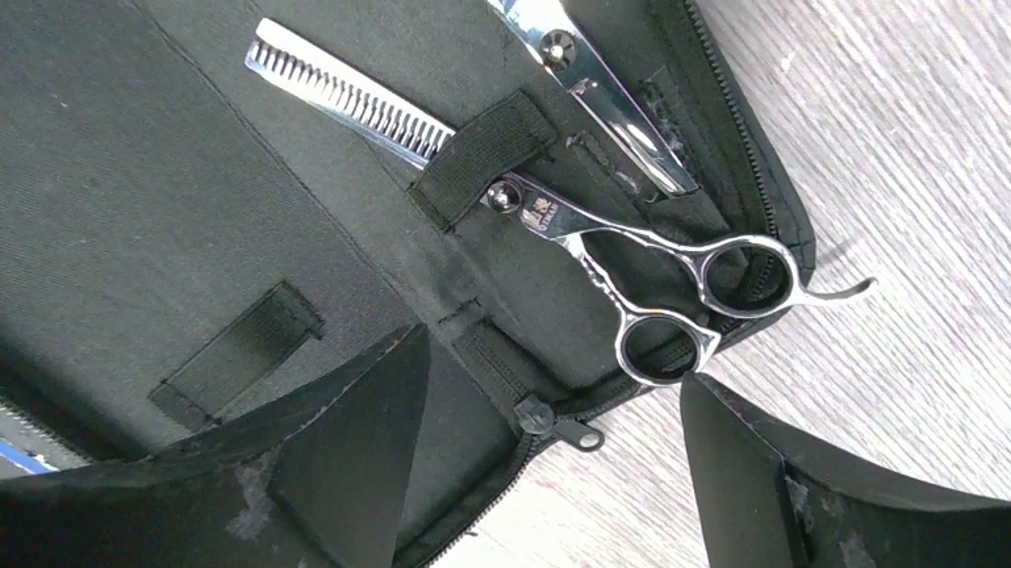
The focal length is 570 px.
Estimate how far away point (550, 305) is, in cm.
16.7
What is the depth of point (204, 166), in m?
0.15
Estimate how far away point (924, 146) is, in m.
0.15
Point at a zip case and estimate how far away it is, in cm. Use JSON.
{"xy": [158, 197], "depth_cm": 14.6}
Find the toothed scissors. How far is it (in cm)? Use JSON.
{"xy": [563, 234], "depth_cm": 15.3}
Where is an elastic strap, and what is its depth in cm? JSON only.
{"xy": [480, 155], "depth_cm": 14.5}
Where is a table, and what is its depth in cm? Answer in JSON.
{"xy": [947, 158], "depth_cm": 14.7}
